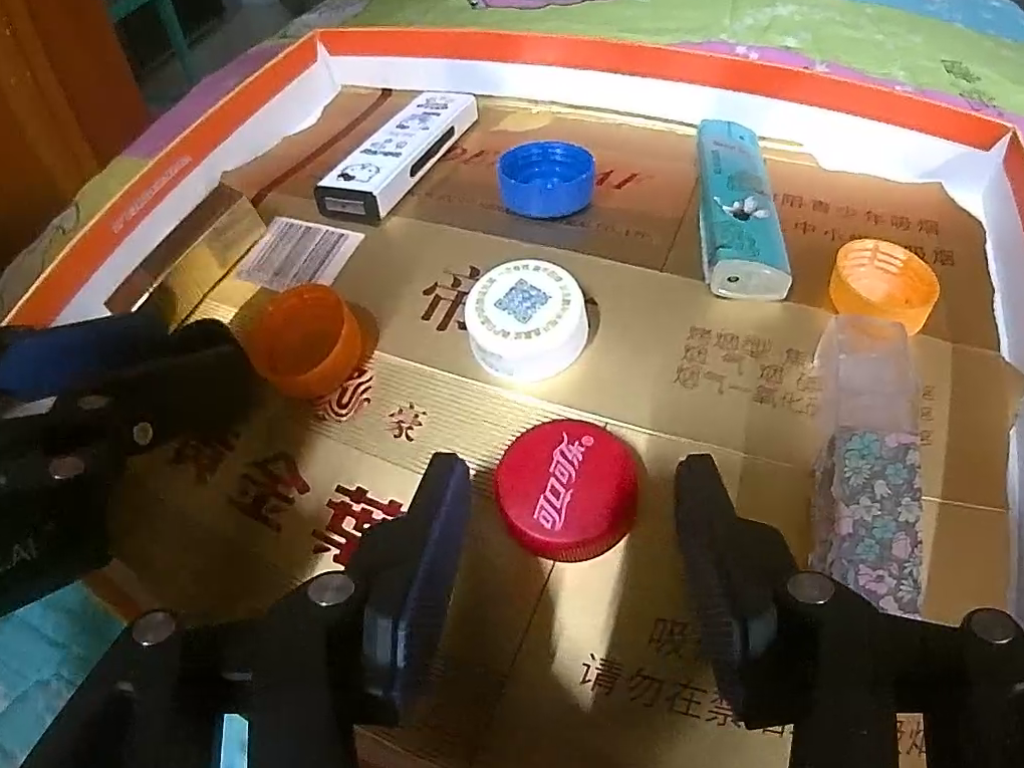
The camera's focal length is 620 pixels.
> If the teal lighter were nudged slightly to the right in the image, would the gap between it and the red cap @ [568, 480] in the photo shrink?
No.
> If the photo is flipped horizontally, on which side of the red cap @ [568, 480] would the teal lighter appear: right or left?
Left.
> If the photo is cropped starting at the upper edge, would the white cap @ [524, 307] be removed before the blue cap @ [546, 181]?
No.
